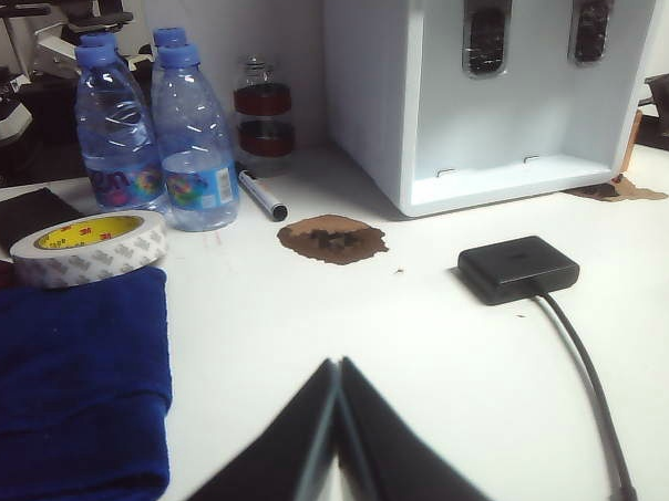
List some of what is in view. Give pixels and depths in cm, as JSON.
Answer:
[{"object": "black USB adpator box", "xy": [517, 268], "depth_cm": 36.9}, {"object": "tape roll", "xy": [89, 247], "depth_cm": 37.8}, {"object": "blue cloth", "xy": [67, 382], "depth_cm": 29.4}]

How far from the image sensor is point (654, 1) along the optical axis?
441 millimetres

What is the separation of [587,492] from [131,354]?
26.5 cm

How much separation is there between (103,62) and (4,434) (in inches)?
12.37

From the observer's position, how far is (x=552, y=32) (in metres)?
0.461

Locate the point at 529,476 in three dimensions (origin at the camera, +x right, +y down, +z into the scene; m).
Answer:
(0.098, 0.113, 0.253)

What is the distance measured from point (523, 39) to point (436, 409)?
1.143 ft

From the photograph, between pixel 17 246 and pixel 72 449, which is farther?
pixel 17 246

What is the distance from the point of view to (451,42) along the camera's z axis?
44.0cm

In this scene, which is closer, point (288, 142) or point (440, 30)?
point (440, 30)

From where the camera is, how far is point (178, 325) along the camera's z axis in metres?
0.371

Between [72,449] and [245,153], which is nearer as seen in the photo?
[72,449]

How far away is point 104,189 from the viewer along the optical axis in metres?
0.485

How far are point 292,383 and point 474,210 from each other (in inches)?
10.86

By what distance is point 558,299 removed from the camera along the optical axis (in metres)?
0.371

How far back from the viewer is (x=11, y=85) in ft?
12.628

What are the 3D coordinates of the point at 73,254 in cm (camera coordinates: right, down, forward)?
(-19.0, 0.3, 37.0)

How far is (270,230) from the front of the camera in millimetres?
488
